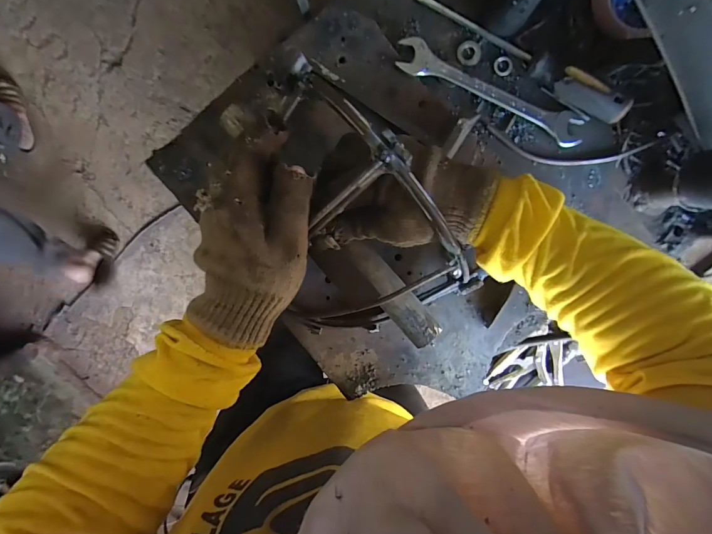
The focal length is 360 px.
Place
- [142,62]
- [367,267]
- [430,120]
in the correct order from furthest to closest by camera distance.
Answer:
[142,62]
[430,120]
[367,267]

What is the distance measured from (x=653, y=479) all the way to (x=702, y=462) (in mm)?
23

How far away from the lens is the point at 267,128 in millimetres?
262

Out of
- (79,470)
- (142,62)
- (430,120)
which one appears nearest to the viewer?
(79,470)

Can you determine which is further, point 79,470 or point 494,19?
point 494,19

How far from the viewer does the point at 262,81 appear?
14.91 inches

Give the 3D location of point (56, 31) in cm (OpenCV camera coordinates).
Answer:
(-97.1, -76.1, 115.4)

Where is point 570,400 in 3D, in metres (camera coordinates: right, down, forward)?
(0.149, 0.094, 0.248)

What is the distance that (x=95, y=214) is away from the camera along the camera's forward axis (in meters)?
1.25

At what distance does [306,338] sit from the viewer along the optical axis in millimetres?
393

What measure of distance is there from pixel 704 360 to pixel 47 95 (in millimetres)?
1742

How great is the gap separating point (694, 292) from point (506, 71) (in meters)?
0.28

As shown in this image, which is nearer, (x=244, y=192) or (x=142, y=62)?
(x=244, y=192)

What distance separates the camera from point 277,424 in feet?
1.10

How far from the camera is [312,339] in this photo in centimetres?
39.3

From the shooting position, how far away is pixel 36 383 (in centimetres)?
127.7

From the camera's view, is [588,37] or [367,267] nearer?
[367,267]

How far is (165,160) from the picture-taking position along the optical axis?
38.1 cm

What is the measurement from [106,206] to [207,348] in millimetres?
1299

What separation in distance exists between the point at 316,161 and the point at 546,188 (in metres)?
0.23

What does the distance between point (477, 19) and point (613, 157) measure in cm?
20.6

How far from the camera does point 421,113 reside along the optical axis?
37.2 centimetres

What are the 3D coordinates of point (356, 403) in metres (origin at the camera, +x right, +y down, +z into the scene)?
(0.000, 0.147, 0.383)
